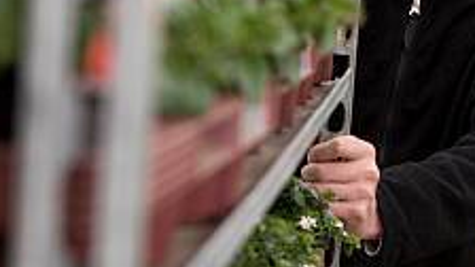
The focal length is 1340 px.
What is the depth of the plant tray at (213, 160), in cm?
100.5
